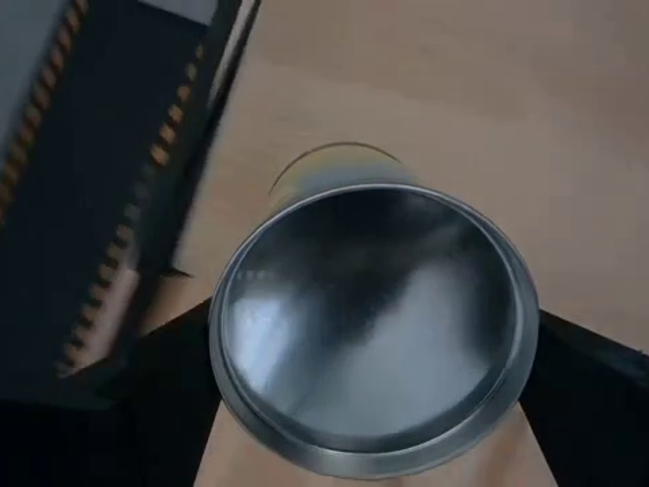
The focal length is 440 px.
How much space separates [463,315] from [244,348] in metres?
0.047

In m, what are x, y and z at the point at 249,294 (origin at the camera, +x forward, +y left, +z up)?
(0.091, 0.015, -0.010)

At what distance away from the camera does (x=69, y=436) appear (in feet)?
0.159

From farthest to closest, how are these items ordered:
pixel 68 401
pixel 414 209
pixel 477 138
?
pixel 477 138, pixel 414 209, pixel 68 401

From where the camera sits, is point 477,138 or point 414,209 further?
point 477,138

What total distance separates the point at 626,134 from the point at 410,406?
17.4 cm

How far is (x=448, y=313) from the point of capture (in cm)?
9.3

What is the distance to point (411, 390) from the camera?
9.7 centimetres

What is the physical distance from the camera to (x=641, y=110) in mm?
193

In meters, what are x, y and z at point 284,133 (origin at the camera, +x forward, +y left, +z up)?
(0.219, 0.020, 0.055)

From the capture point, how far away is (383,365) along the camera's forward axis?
0.315 feet

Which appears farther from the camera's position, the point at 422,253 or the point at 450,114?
the point at 450,114

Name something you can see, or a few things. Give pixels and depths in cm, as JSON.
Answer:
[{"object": "can", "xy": [373, 332], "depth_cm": 9.5}]

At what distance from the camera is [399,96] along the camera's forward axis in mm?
211

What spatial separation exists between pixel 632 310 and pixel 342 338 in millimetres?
162

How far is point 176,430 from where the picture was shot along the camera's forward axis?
0.074 m

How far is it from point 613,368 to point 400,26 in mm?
192

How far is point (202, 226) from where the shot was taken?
22.2 cm
